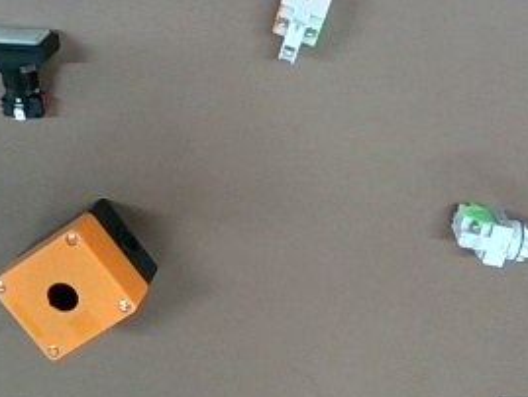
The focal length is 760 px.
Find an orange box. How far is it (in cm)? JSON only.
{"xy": [85, 280], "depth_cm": 51.3}
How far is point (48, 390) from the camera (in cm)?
61.5
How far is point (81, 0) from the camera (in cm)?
52.6
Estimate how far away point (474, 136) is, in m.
0.54
